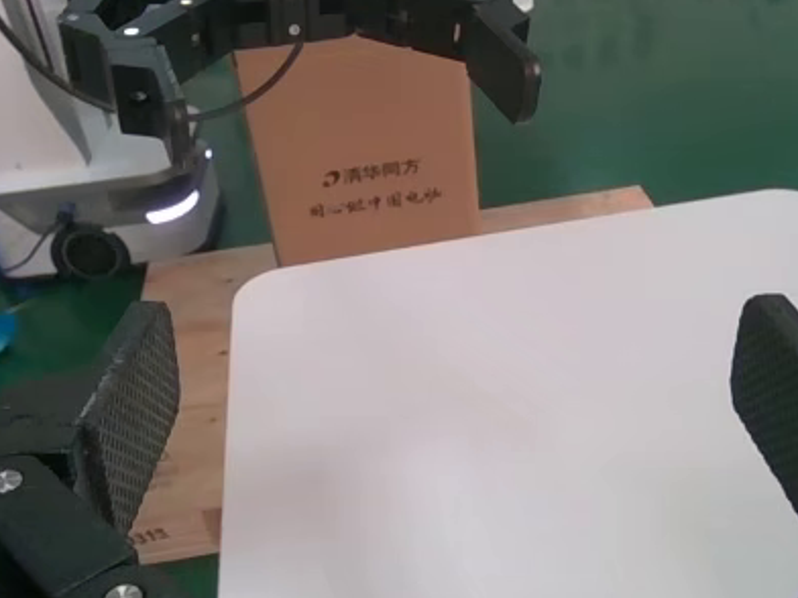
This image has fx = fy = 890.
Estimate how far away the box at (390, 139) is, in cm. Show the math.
Actual size ≈ 36.8 cm
Edges: (256, 162), (471, 126)
Size in pixels = √((471 − 256)² + (162 − 126)²) = 218 px
Depth = focal length × actual size ÷ size in pixels = 890 × 36.8 ÷ 218 = 150.2 cm
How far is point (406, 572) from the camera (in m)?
0.530
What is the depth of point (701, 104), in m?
2.422
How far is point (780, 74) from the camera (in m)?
2.509
